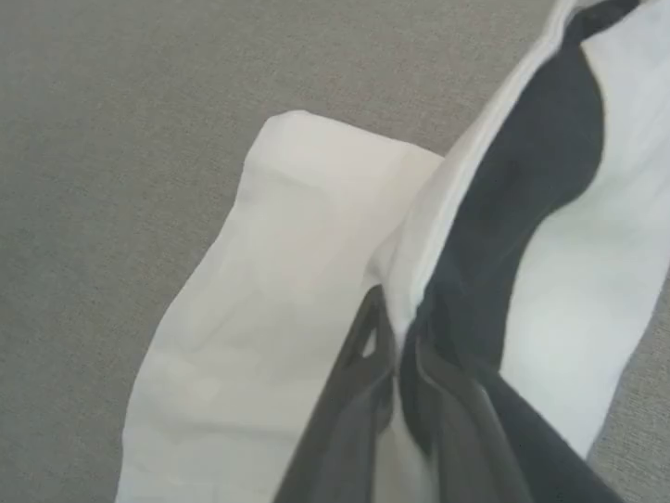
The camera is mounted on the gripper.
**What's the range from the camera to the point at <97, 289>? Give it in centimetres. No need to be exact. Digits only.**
28

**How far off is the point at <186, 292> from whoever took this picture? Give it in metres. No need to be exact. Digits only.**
0.26

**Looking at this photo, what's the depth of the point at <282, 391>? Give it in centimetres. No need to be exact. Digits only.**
23

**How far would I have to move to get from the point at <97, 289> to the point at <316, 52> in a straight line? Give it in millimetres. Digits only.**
207

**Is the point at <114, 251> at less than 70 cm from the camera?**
yes

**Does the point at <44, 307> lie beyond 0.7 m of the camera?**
no

